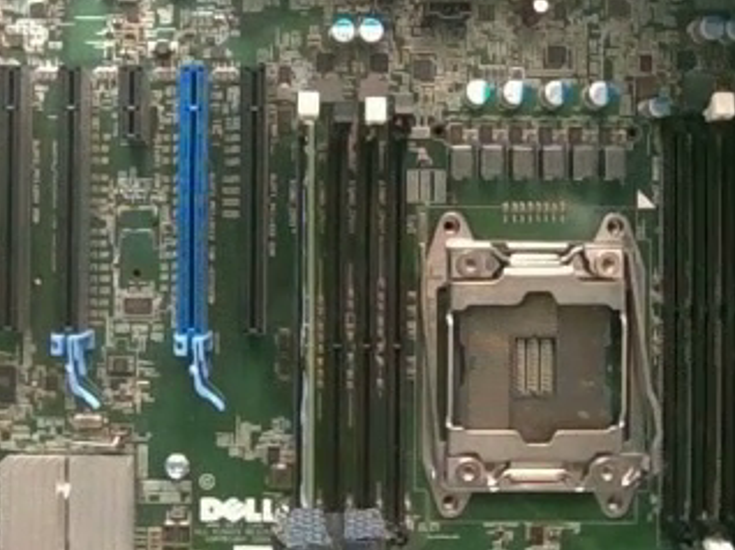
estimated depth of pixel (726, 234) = 32.5cm
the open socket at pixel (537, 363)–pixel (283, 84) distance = 13.0cm
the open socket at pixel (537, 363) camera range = 32.2cm
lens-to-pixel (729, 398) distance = 32.8cm
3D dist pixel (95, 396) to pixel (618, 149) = 19.8cm
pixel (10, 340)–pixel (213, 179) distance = 9.0cm
